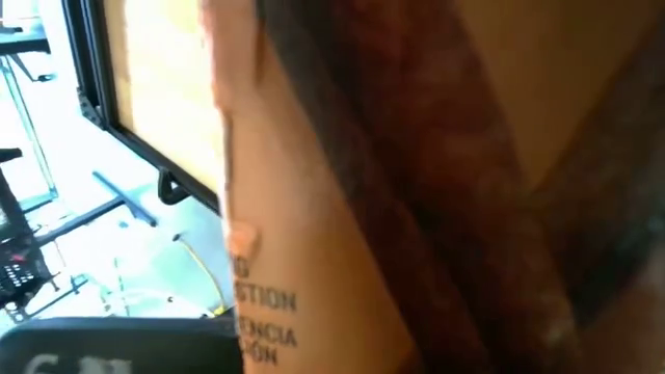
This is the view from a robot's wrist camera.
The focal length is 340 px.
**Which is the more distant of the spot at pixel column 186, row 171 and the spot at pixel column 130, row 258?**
spot at pixel column 130, row 258

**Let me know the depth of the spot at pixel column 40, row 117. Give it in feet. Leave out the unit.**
9.9

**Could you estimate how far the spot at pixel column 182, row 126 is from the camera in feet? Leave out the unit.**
1.8

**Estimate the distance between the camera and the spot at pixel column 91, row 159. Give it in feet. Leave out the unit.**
9.5

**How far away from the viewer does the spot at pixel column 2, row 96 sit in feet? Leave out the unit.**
9.0

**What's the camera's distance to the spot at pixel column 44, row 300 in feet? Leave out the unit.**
12.6

